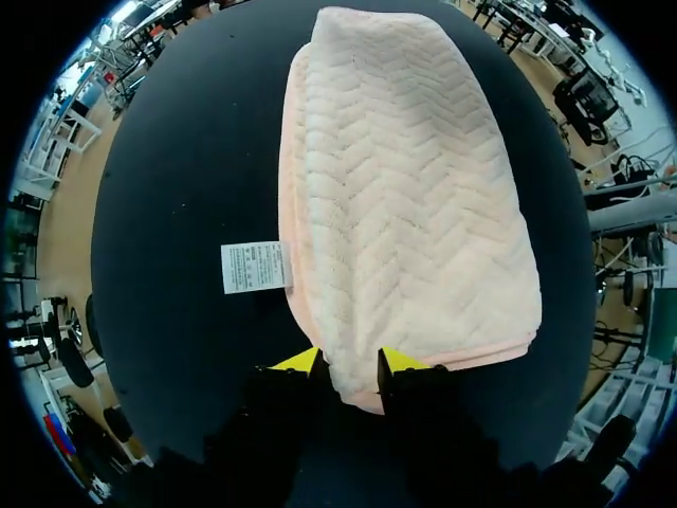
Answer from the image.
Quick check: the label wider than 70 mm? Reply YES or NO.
NO
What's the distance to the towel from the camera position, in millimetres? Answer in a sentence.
It's 129 mm away.
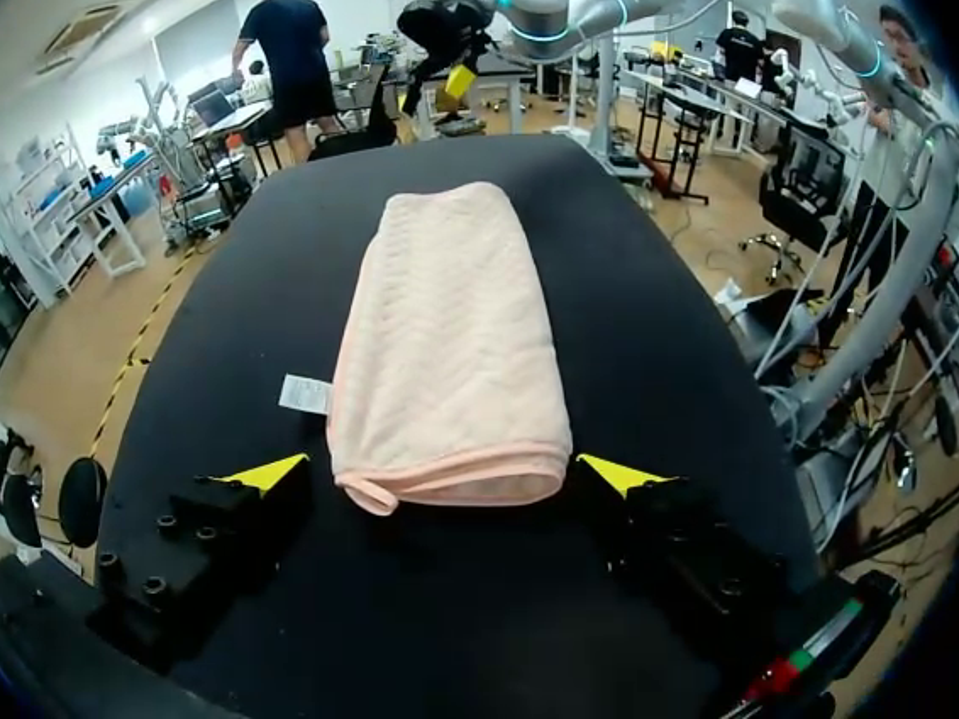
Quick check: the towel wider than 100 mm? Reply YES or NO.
YES
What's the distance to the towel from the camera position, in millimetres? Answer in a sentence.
It's 261 mm away.
